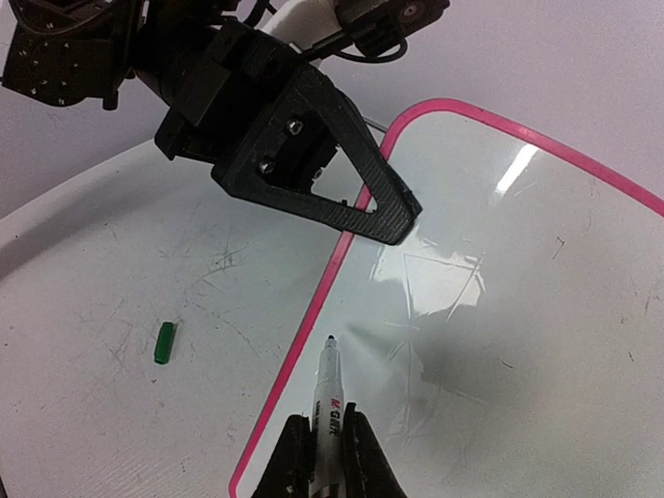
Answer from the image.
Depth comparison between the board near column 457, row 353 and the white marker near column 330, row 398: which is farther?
Farther: the board

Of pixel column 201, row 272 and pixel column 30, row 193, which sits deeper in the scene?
Pixel column 30, row 193.

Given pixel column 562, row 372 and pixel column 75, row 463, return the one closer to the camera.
That would be pixel column 562, row 372.

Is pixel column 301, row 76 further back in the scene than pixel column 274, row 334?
no

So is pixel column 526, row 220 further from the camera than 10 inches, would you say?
no

